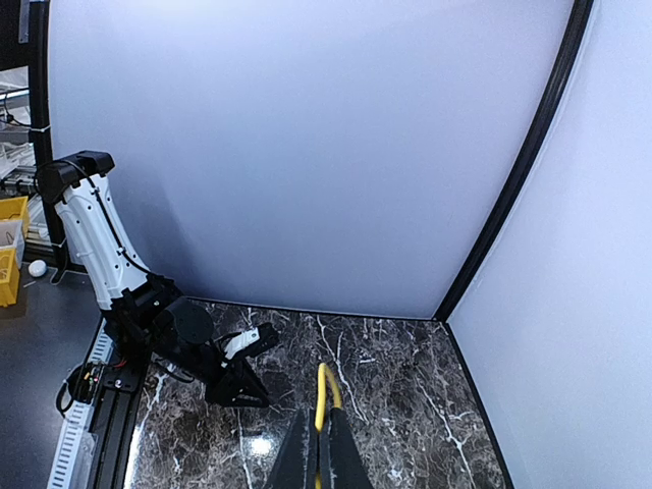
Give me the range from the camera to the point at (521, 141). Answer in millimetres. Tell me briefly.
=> The point at (521, 141) has a depth from the camera of 658 millimetres.
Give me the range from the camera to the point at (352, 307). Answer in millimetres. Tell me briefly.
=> The point at (352, 307) has a depth from the camera of 899 millimetres.
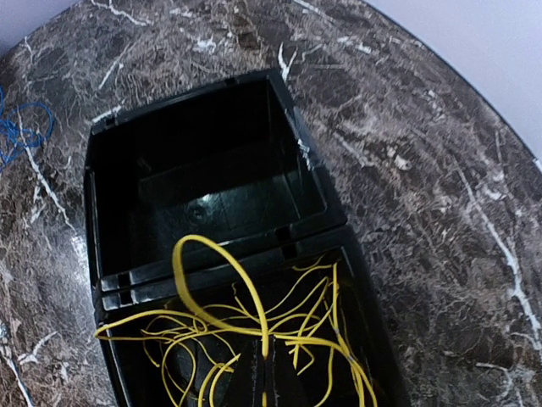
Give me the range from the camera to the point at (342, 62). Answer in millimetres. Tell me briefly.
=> The point at (342, 62) has a depth from the camera of 291 millimetres.
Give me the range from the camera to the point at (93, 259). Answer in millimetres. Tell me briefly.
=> The point at (93, 259) has a depth from the camera of 187 millimetres.
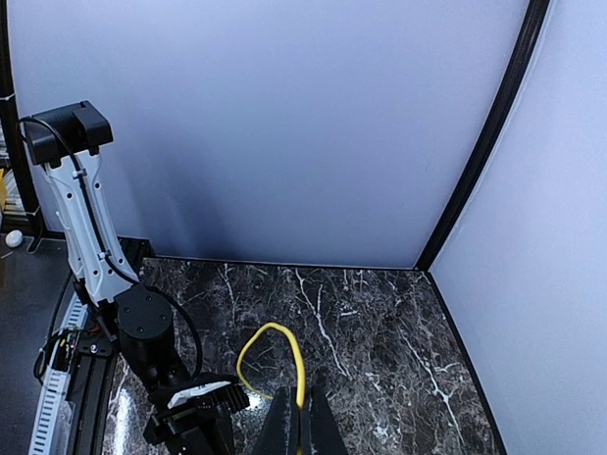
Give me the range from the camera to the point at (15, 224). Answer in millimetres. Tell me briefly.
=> The point at (15, 224) has a depth from the camera of 652 millimetres.
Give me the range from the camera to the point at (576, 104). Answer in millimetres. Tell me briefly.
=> The point at (576, 104) has a depth from the camera of 432 millimetres.
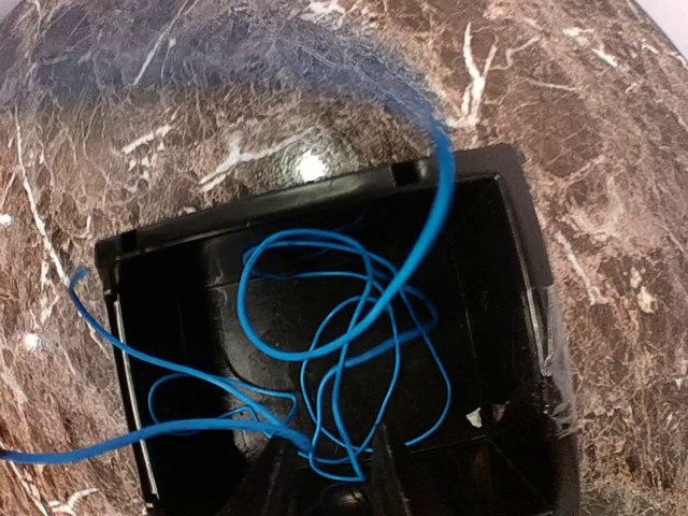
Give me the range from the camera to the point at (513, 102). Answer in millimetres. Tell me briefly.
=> The point at (513, 102) has a depth from the camera of 177 millimetres.
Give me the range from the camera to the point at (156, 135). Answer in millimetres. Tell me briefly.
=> The point at (156, 135) has a depth from the camera of 206 millimetres.
